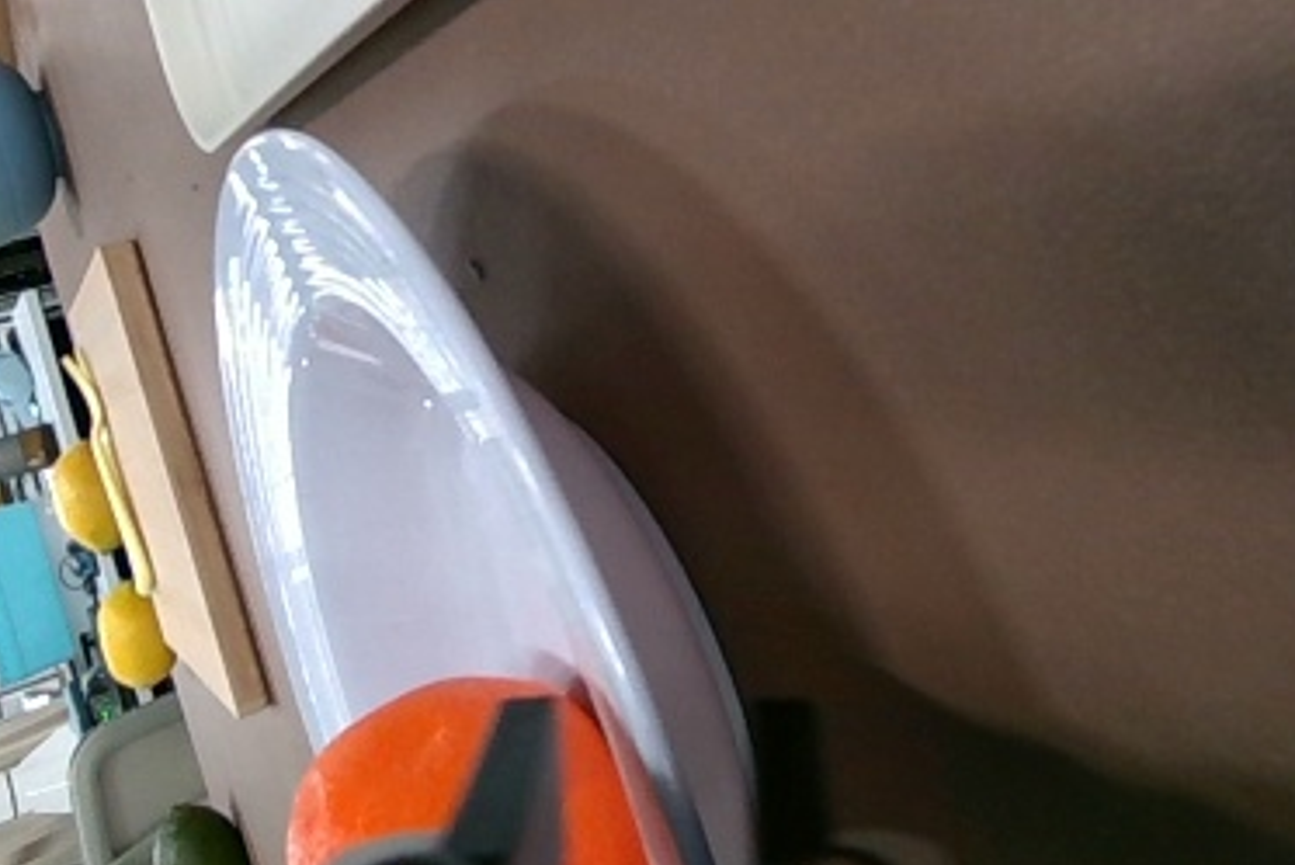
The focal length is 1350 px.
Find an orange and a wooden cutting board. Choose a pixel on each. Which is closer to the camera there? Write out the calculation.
Orange: at (397, 769), depth: about 21.3 cm
Wooden cutting board: at (112, 317), depth: about 68.9 cm
Comparison: 21.3 < 68.9
Answer: orange
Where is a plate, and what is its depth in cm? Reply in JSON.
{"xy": [442, 526], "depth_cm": 27.3}
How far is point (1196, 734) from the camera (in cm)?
12.2
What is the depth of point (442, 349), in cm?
16.3
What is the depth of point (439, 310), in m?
0.162
